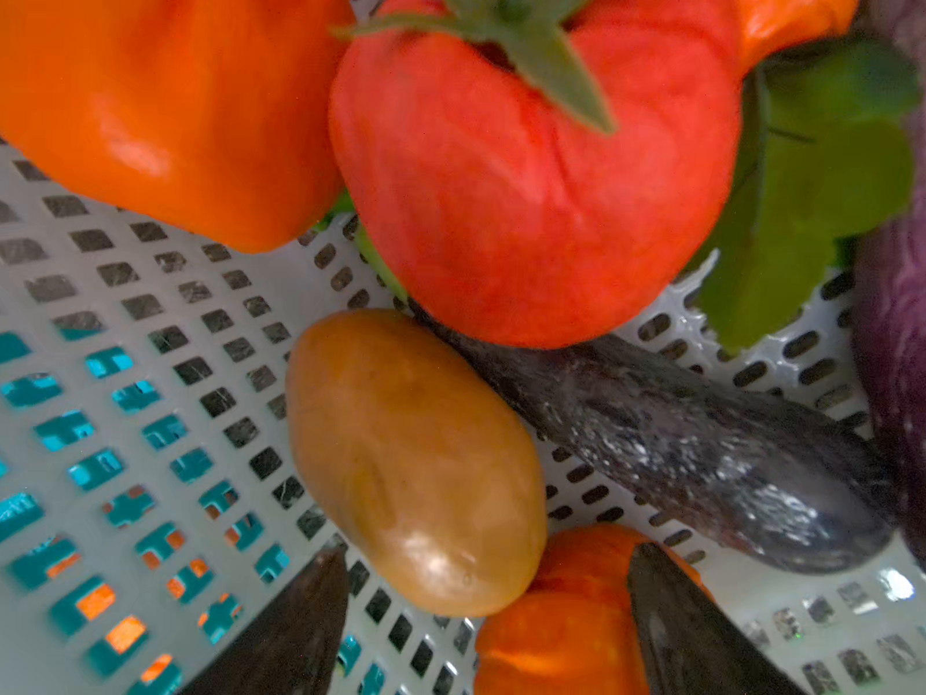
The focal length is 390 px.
**A tight bounding box around the orange toy must grow to also include the potato. Which side edge has to be pushed outward, the left or right one?**
left

**Suppose the robot picks up the orange toy, then the potato. Which way does its hand move between the picks, left or right?**
left

**To bring the camera into contact with one of the potato or the tomato at (536,180), which needs more travel?**
the potato

